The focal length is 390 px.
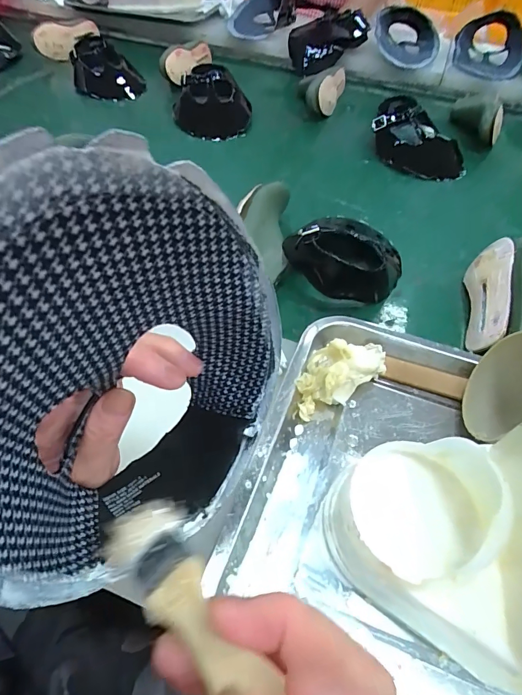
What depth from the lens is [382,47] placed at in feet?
2.707

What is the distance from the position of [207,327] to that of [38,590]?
0.126 meters

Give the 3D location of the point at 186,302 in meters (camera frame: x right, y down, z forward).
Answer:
(-0.030, -0.018, 0.160)

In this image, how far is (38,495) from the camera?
15.7 centimetres

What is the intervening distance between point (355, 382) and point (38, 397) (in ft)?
0.832

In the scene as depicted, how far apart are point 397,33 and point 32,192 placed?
108.3 cm

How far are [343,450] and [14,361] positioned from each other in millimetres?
261

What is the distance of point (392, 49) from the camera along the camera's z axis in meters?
0.853

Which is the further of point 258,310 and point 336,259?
point 336,259

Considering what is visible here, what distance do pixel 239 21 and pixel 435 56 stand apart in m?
0.457

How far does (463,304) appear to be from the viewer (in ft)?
1.608

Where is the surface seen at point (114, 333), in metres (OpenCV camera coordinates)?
(-0.053, -0.005, 0.141)

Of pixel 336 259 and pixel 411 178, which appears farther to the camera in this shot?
pixel 411 178

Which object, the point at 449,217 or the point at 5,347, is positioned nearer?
the point at 5,347

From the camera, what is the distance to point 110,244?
111 mm

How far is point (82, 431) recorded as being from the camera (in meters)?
0.194

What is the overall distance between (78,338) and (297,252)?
1.200ft

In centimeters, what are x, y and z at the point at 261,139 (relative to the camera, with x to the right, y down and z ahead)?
(0.1, -39.4, 73.9)

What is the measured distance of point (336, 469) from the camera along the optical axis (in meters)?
0.306

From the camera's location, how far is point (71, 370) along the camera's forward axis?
134 mm

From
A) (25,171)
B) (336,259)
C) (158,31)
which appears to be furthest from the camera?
(158,31)

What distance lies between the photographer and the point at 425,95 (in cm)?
84.3

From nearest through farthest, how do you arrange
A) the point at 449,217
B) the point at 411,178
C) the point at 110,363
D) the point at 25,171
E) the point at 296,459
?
the point at 25,171 → the point at 110,363 → the point at 296,459 → the point at 449,217 → the point at 411,178
